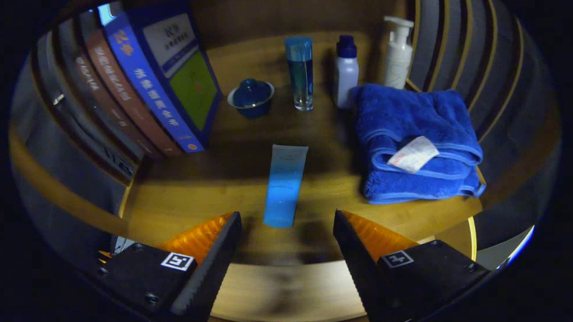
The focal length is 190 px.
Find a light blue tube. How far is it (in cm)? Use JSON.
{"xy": [285, 186], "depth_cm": 22.0}
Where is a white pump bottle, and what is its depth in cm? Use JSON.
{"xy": [397, 53], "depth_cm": 22.0}
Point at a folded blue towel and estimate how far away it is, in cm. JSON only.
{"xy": [417, 142], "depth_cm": 15.0}
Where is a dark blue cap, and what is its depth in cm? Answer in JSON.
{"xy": [346, 47], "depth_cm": 22.0}
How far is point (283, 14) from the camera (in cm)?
24.8
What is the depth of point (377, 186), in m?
0.164
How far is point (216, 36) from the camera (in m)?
0.274
